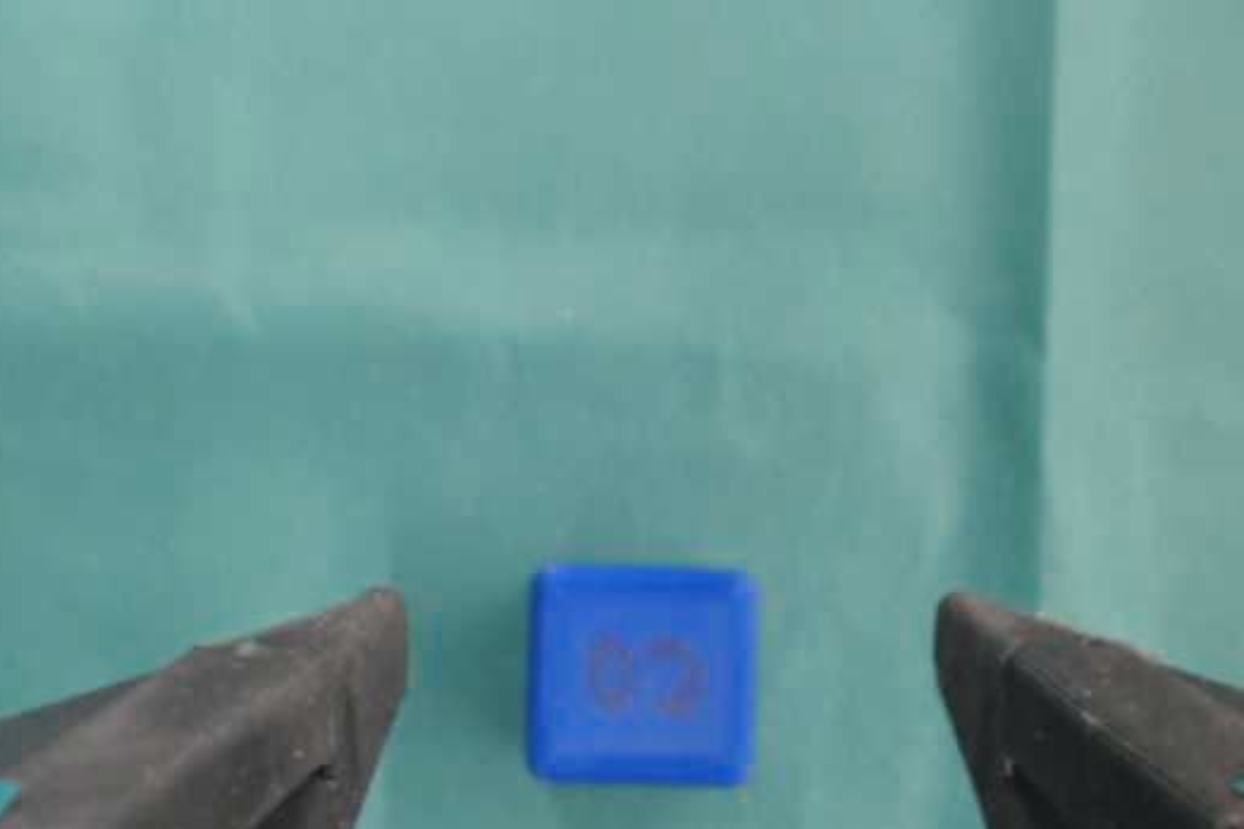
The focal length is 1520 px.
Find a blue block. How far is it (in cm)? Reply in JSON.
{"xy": [641, 677], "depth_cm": 25.9}
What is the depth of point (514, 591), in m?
0.300
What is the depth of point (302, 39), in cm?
30.5
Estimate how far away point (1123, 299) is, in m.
0.308
